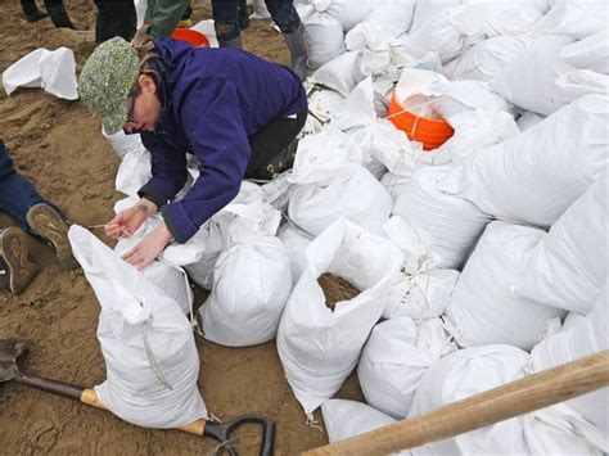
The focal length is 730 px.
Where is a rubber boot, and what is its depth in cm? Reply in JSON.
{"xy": [298, 52], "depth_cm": 327.1}
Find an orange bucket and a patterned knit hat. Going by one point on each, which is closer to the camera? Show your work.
Orange bucket: pixel (419, 126), depth ≈ 267.4 cm
Patterned knit hat: pixel (109, 82), depth ≈ 194.2 cm
Comparison: 194.2 < 267.4
Closer to the camera: patterned knit hat
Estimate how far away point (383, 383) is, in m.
2.12
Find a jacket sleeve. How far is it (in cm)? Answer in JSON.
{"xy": [212, 156], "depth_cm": 203.8}
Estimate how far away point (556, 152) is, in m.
2.01
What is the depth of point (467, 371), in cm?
188.4
